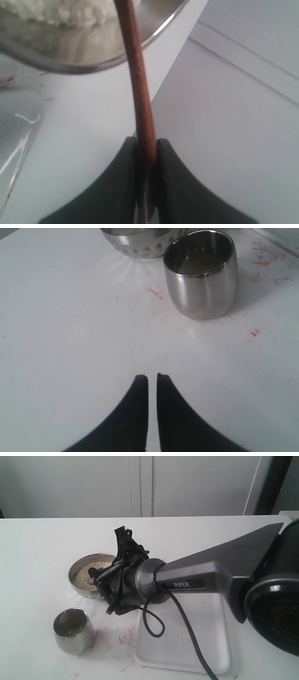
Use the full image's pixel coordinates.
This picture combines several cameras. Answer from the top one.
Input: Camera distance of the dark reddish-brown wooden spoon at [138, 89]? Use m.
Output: approx. 0.099 metres
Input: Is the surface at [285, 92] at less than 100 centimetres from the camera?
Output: yes
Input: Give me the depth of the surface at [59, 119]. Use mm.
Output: approx. 203 millimetres
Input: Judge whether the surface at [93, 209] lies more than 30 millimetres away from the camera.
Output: yes
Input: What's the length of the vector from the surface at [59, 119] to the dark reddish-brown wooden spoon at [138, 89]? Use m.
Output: approx. 0.129 metres
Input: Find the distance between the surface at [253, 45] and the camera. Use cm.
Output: approx. 77.0 centimetres
